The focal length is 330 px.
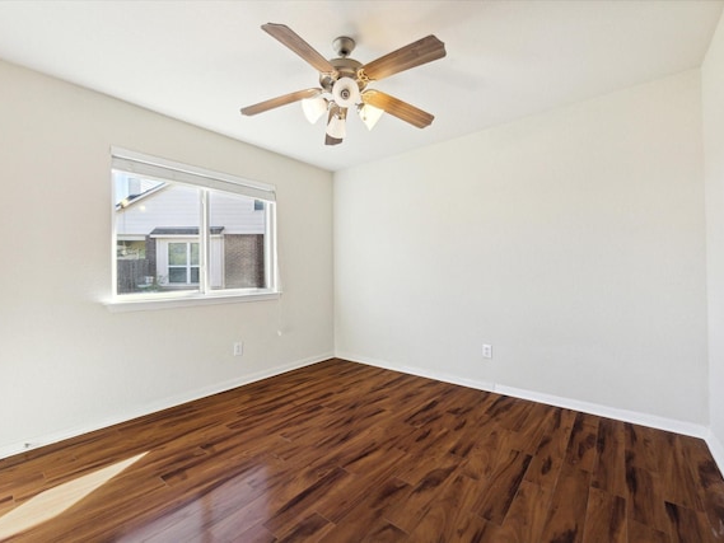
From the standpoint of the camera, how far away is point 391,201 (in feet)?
12.7

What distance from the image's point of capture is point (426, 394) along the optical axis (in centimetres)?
307

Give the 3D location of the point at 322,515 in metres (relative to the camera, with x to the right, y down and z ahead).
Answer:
(-0.19, 1.16, 1.55)

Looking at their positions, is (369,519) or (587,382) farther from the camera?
(587,382)

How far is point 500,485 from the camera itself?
70.4 inches

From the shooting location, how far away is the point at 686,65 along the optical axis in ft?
7.41

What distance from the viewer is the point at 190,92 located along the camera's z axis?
237 cm

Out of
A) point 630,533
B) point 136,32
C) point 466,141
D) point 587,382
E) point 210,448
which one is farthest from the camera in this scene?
point 466,141

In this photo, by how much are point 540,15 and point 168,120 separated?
2793 millimetres

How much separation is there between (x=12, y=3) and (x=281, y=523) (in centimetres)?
284

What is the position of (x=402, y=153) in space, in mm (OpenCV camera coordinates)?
(451, -1340, 3734)

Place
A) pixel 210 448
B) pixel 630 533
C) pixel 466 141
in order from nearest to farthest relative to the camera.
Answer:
pixel 630 533 → pixel 210 448 → pixel 466 141

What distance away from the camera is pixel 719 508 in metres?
1.64

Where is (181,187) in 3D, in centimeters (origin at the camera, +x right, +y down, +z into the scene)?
(-167, -77, 295)

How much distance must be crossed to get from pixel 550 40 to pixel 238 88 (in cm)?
203

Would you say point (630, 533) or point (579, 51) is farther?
point (579, 51)

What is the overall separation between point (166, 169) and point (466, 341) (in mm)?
3199

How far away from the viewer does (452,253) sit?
340 cm

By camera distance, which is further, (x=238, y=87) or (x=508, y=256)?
(x=508, y=256)

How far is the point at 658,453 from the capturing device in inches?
82.8

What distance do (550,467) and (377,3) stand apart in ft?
8.84

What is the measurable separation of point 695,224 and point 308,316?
351 centimetres

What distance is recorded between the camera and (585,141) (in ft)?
8.79
